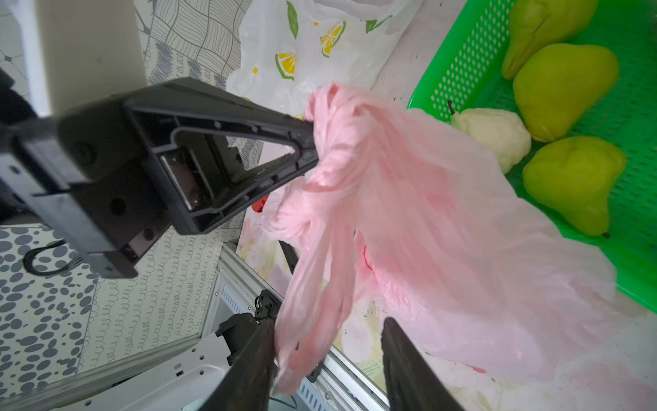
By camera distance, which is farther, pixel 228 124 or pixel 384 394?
pixel 384 394

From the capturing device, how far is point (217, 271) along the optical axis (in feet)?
2.20

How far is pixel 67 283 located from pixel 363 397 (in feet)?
1.90

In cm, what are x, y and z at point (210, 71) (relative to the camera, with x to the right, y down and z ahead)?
(-25.3, -26.7, 50.9)

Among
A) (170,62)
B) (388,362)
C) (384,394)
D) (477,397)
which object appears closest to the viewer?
(388,362)

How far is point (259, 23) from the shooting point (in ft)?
1.45

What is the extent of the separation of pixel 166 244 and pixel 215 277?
0.18 m

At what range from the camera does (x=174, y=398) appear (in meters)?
0.30

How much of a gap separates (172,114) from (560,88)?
32.1 centimetres

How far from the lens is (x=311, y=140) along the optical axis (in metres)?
0.11

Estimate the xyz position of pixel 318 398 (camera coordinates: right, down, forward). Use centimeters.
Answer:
(-1.3, 34.1, 42.5)

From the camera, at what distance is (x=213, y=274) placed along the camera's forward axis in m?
0.67

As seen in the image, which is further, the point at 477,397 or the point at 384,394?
the point at 384,394

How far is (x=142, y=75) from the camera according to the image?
0.12 m

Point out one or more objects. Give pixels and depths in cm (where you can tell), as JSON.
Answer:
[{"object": "loose pink handle strip", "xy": [312, 313]}, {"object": "lemon-print bag", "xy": [301, 47], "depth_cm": 46.6}]

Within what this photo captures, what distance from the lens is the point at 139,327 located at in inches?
22.25

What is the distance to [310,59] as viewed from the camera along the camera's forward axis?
1.451ft

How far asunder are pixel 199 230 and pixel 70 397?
68.3 cm
